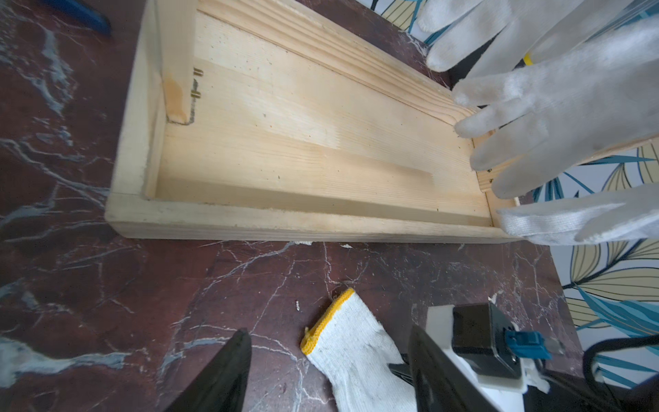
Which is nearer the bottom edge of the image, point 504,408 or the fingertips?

point 504,408

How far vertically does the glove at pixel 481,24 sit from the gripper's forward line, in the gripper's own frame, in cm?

12.9 cm up

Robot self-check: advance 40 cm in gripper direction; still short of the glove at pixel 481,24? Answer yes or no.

no

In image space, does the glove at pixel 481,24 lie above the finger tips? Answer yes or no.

yes

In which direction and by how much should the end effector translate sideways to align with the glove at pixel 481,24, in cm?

13.5 cm to the right

